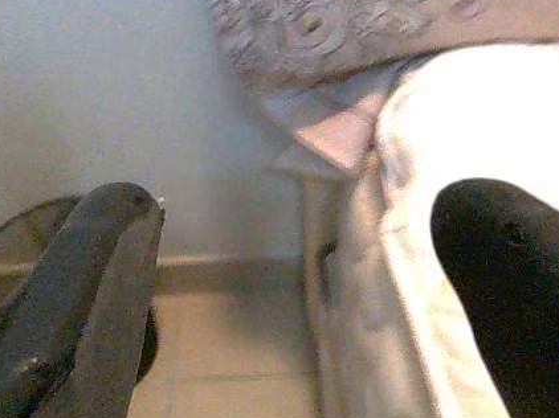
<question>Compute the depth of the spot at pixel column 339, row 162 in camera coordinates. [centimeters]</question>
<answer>46.2 cm.</answer>
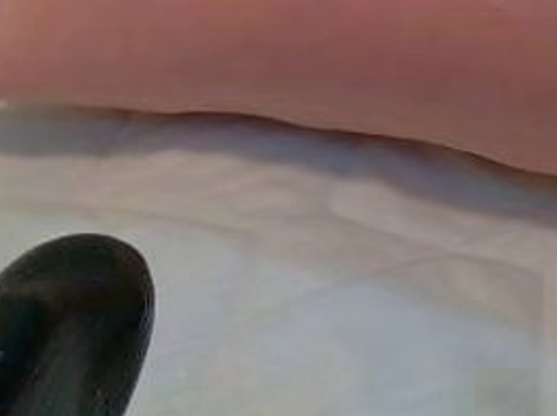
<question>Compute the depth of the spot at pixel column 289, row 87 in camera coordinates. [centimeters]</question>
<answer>33.2 cm.</answer>
